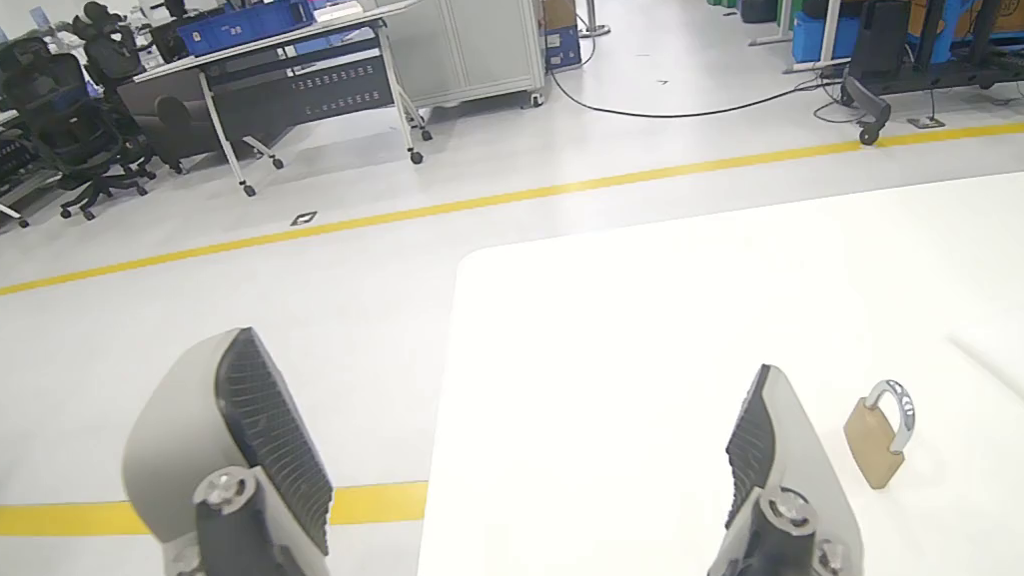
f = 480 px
[request] open gripper how much for the lock?
[reply] 3.7 cm
[request] From this vantage point, how far off is the lock?
[reply] 27.3 cm
